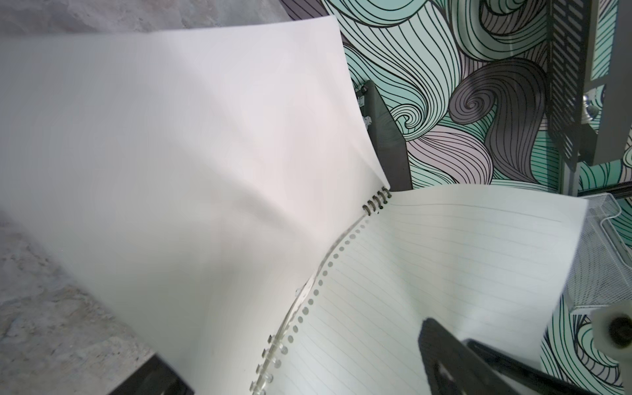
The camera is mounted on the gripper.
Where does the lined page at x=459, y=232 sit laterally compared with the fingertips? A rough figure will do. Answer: My estimate is 11 centimeters to the right.
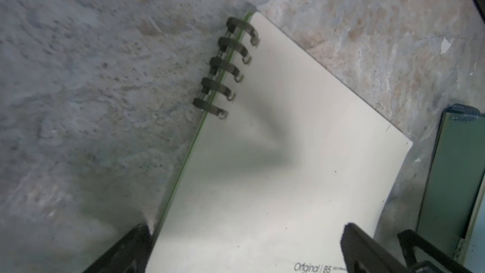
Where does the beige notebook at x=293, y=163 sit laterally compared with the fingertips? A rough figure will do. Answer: My estimate is 3 centimeters to the right.
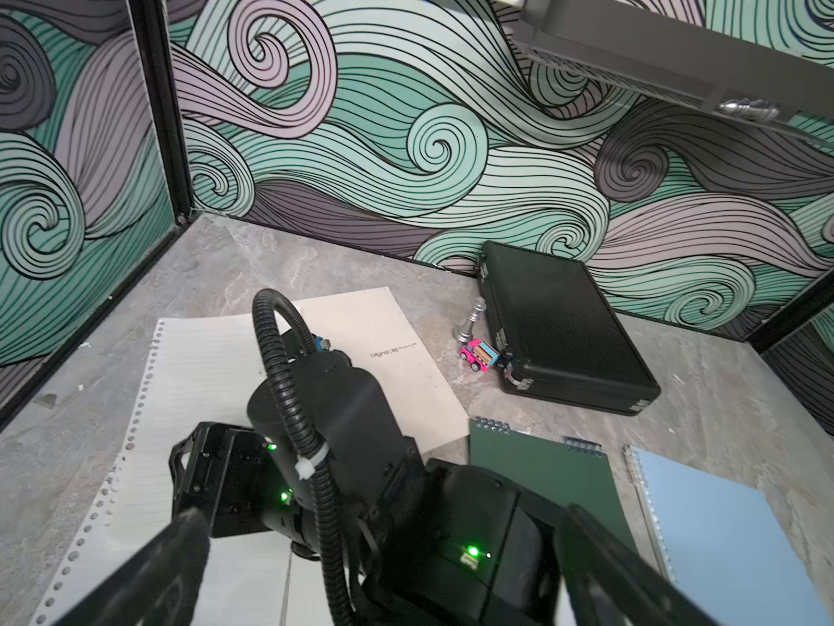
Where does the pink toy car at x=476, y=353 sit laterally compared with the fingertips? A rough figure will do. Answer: My estimate is 14 centimeters to the right.
